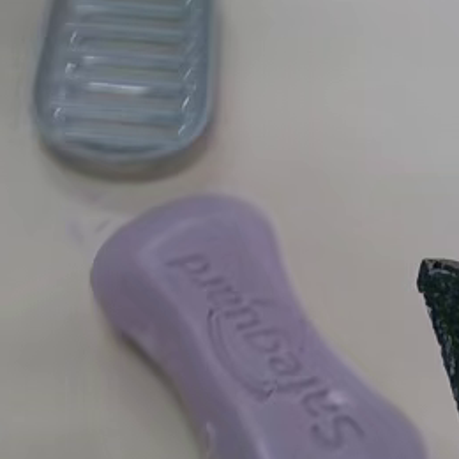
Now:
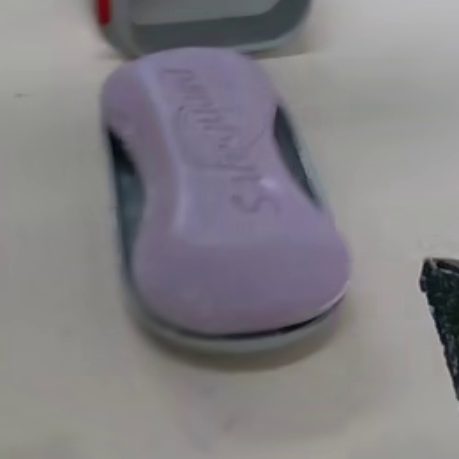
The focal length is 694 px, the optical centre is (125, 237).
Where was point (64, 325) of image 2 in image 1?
[2, 146]
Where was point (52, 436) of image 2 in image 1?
out of view
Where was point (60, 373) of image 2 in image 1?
out of view
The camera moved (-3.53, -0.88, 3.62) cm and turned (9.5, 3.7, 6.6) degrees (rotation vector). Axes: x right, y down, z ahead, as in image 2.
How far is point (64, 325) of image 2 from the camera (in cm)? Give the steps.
In image 1: (2, 146)
Lens distortion: small
Corrected for the turn = (2, 146) rotated by (-9.5, -3.7, -6.6) degrees = (-47, 278)
Shift in x = -47 − 64 = -111 px
Pixels from centre = -47 − 125 = -172 px
Depth = (focal length × move right − pixels from centre × move ahead) ÷ shift = (694 × (-3.53) − (-172) × 3.62) ÷ (-111) = (-2449.82 − (-622.64)) ÷ (-111) = -1827.18 ÷ (-111) = 16.5 cm
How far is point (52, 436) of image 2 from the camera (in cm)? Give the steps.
In image 1: out of view, so can't triangulate
Estimated depth ≈ 14.3 cm
